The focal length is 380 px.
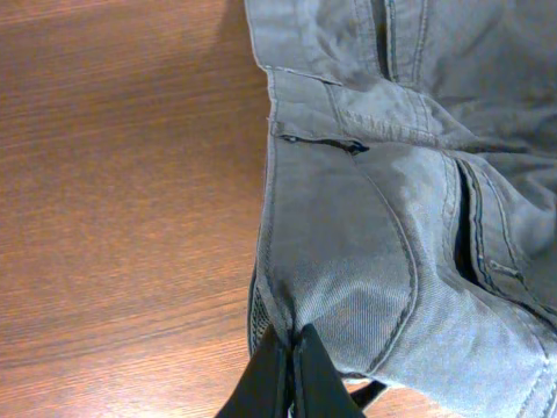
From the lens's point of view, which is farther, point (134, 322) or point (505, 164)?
point (134, 322)

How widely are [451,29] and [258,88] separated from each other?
0.158m

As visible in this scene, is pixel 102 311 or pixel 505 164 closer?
pixel 505 164

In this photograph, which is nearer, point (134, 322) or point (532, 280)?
point (532, 280)

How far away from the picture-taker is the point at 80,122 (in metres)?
0.305

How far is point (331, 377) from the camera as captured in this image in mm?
65

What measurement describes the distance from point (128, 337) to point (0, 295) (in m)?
0.106

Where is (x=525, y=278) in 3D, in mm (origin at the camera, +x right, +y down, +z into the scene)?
(177, 50, 260)

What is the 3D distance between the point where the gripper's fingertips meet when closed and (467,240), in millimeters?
203

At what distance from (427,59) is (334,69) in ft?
0.242

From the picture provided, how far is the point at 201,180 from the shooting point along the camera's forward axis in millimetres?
301

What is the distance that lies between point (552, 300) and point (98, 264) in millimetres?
337

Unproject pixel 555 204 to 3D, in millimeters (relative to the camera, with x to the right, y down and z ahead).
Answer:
(206, -3, 269)

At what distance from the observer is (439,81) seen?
0.293m

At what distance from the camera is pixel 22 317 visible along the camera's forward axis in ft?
0.992

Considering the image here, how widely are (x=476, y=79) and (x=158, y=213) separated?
274 millimetres

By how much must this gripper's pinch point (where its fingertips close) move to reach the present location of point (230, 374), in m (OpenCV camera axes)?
(-0.041, 0.096, 0.202)

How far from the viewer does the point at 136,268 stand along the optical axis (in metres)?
0.301

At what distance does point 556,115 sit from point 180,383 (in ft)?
1.188

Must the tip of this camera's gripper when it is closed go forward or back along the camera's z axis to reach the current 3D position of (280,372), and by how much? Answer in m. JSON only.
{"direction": "back", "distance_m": 0.026}

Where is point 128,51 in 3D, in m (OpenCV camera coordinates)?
(-0.120, -0.126, 0.305)

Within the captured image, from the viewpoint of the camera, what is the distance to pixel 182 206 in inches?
11.86

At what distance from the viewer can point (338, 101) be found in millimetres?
278

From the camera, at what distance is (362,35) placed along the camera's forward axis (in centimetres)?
29.1

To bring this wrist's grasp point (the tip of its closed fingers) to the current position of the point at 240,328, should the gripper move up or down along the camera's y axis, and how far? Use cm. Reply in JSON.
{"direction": "down", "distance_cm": 6.0}
